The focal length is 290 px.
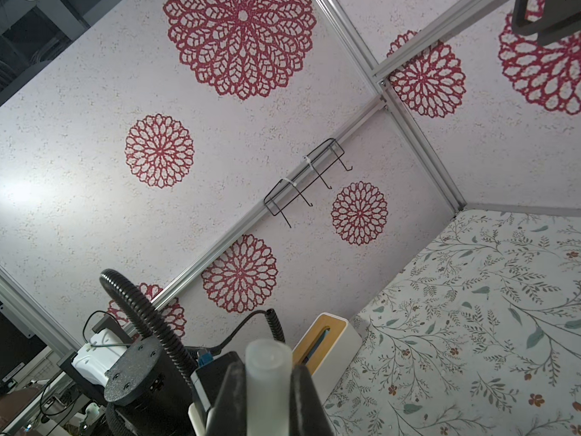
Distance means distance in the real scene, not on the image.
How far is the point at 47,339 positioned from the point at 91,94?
22.01 inches

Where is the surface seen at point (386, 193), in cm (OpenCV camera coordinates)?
(27.1, -6.7, 84.4)

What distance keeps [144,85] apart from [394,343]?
798mm

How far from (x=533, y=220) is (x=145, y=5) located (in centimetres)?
97.7

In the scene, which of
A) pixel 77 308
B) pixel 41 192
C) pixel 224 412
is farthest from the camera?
pixel 77 308

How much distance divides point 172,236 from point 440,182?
0.764 metres

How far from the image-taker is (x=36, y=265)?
65.0cm

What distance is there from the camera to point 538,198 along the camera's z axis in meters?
0.661

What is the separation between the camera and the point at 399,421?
0.487 metres

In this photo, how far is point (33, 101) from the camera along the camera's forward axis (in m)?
0.618

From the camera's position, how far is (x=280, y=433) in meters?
0.065

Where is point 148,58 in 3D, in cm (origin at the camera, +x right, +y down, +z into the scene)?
(-34.7, -36.5, 66.8)

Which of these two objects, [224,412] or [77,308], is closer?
[224,412]

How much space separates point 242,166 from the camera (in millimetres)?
744

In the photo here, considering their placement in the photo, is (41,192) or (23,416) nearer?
(41,192)

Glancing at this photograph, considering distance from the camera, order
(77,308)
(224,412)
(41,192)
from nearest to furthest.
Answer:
(224,412), (41,192), (77,308)

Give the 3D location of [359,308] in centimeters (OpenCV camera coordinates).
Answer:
(20.0, 25.0, 86.1)

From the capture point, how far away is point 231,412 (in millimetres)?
69

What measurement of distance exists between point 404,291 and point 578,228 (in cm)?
32.6

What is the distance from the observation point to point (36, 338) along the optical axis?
0.744 meters

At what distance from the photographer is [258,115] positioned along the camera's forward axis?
0.743 meters

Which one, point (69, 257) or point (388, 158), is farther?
point (388, 158)

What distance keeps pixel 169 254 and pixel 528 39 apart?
32.04 inches
